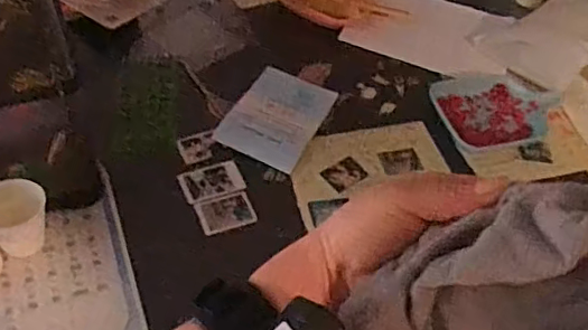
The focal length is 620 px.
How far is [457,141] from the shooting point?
3.342 ft

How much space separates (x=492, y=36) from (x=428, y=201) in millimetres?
939

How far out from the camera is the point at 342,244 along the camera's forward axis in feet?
1.119

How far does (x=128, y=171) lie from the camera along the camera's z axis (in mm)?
929

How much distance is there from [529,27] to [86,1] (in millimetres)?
818

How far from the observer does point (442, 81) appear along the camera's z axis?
1111 mm

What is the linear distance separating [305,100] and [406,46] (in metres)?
0.247

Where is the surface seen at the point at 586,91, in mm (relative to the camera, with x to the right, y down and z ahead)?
(492, -124, 1060)

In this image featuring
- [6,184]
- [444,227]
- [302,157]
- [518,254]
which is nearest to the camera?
[518,254]

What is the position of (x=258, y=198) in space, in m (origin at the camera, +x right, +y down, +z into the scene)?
(-0.053, 0.050, 0.927)

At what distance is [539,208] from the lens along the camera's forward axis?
0.274 meters

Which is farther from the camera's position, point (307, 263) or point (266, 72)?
point (266, 72)

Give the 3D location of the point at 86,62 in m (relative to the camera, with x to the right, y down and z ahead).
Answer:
(-0.369, -0.183, 1.113)

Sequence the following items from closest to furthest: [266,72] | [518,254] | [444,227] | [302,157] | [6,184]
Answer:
[518,254] → [444,227] → [6,184] → [302,157] → [266,72]

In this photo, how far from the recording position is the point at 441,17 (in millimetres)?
1204

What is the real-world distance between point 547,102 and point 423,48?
236 mm

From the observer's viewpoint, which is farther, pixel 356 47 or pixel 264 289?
pixel 356 47

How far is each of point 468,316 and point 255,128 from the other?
0.712 metres

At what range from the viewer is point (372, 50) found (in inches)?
45.40

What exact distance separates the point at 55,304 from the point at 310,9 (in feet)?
2.341

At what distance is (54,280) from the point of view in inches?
31.16

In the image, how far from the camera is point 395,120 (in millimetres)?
1047

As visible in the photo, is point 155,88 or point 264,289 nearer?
point 264,289
